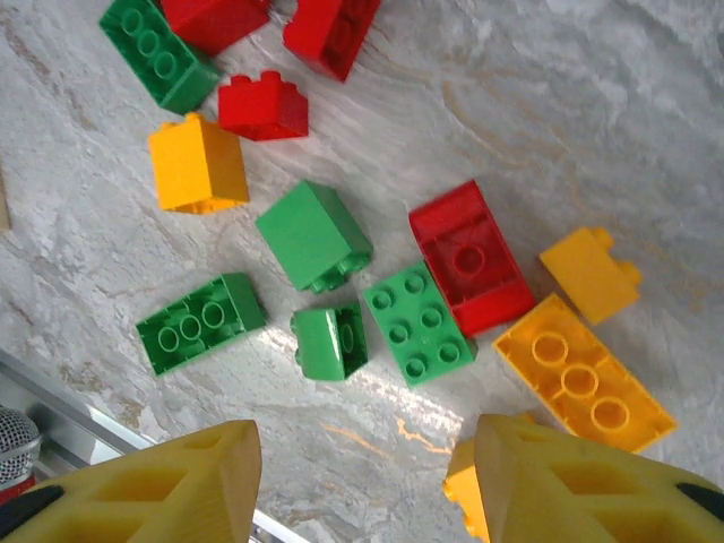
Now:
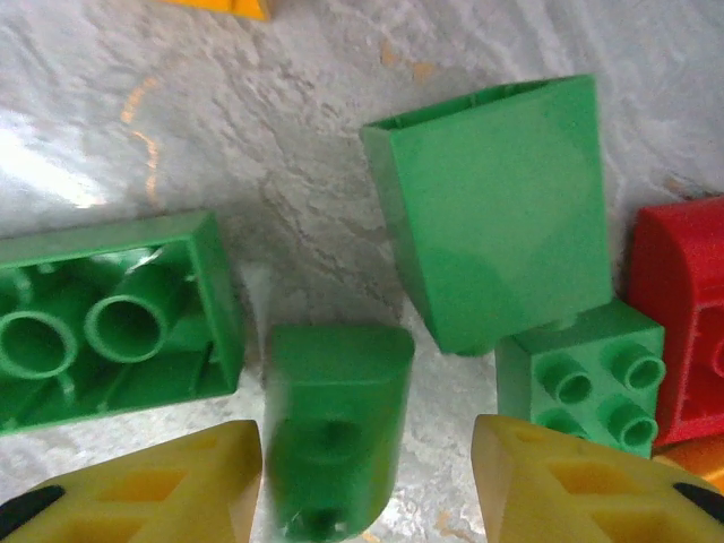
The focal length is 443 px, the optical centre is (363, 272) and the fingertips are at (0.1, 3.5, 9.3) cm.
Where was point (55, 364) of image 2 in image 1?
[196, 334]
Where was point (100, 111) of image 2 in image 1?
[209, 251]
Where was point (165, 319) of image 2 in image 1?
[223, 309]
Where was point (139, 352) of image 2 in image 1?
[217, 323]
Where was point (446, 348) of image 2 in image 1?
[299, 288]
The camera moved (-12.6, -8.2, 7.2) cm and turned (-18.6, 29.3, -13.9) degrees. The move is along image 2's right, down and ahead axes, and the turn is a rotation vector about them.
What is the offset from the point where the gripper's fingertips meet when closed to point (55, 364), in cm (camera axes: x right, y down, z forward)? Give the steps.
In image 1: (196, 334)
Lens distortion: small
Corrected for the turn = (196, 334) rotated by (18.6, -29.3, 13.9) degrees = (-171, 80)
Shift in y = 80 − 364 = -284 px
Pixels from centre = 80 − 272 = -192 px
Depth = (focal length × move down − pixels from centre × move ahead) / shift = (443 × (-8.2) − (-192) × 7.2) / (-284) = (-3632.6 − (-1382.4)) / (-284) = -2250.2 / (-284) = 7.9 cm
Right of the camera = (x − centre x) × depth / focal length = (55 − 363) × 7.9 / 443 = -5.5 cm
Down from the camera = (y − centre y) × depth / focal length = (364 − 272) × 7.9 / 443 = 1.6 cm
From the fingertips = (right, down, depth) − fingertips = (-5.5, 1.6, 7.9) − (0.1, 3.5, 9.3) = (-5.6, -1.9, -1.4) cm
Between the fingers? no
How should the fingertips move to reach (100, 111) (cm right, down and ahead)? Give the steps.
In image 1: (209, 251)
Lens distortion: small
Corrected for the turn = (209, 251) rotated by (18.6, -29.3, 13.9) degrees = (-139, -47)
Shift in x = -139 − 100 = -239 px
Pixels from centre = -139 − 363 = -502 px
Depth = (focal length × move right − pixels from centre × move ahead) / shift = (443 × (-12.6) − (-502) × 7.2) / (-239) = (-5581.8 − (-3614.4)) / (-239) = -1967.4 / (-239) = 8.2 cm
Right of the camera = (x − centre x) × depth / focal length = (100 − 363) × 8.2 / 443 = -4.9 cm
Down from the camera = (y − centre y) × depth / focal length = (111 − 272) × 8.2 / 443 = -3.0 cm
From the fingertips = (right, down, depth) − fingertips = (-4.9, -3.0, 8.2) − (0.1, 3.5, 9.3) = (-5.0, -6.5, -1.1) cm
Between the fingers? no
